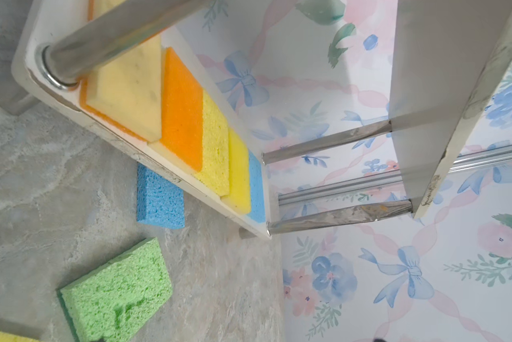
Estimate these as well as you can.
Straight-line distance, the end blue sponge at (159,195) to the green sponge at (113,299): 13.1 centimetres.
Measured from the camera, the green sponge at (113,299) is 25.8 centimetres away.
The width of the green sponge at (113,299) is 7.4 centimetres.
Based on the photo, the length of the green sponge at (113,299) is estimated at 11.3 centimetres.
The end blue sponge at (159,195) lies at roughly 34.8 centimetres from the camera.
